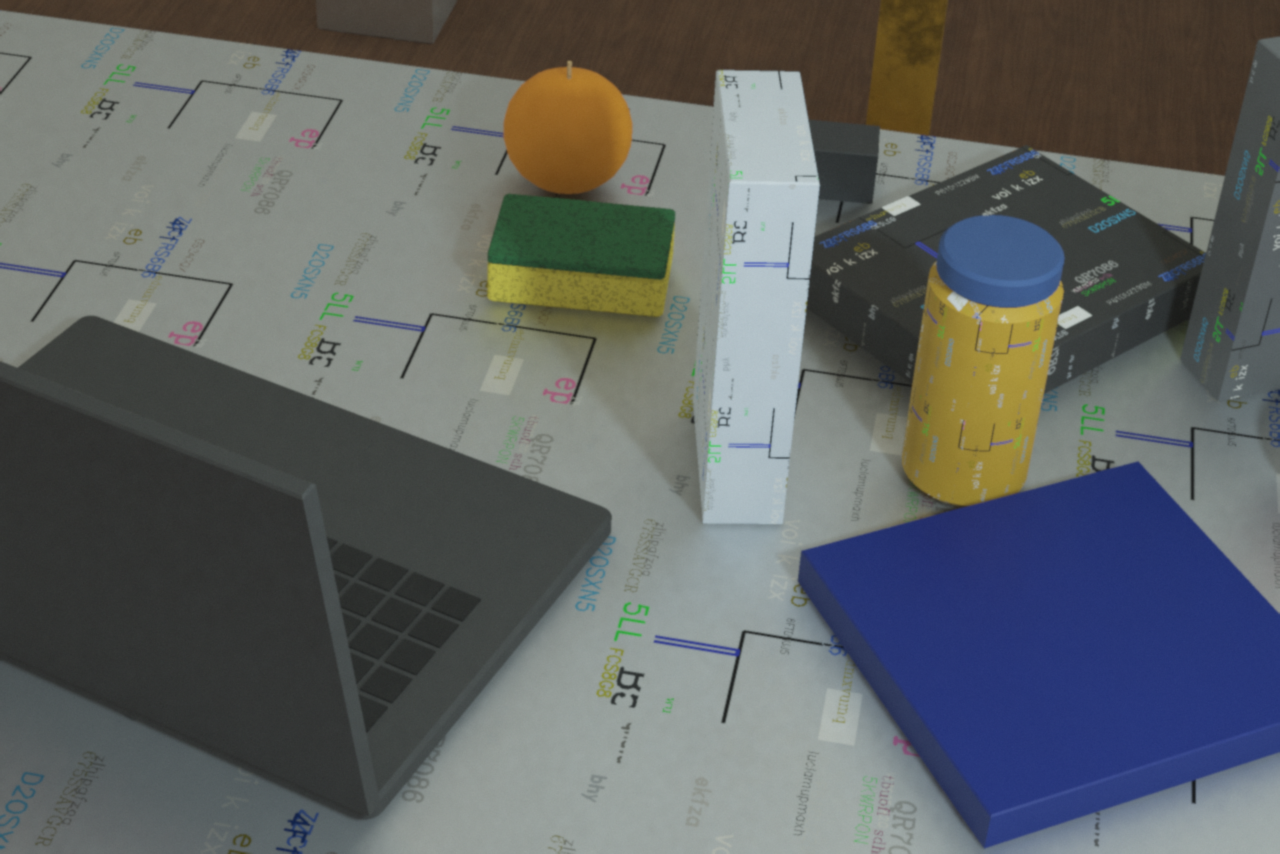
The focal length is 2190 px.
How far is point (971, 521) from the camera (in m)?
1.015
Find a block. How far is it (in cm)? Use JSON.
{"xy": [845, 160], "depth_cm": 124.3}
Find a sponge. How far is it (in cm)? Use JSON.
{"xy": [581, 255], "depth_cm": 115.3}
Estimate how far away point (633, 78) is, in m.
3.109
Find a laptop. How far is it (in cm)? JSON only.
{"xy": [239, 564], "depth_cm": 79.1}
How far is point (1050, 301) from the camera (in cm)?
98.8
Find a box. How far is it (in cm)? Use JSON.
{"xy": [1057, 647], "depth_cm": 95.2}
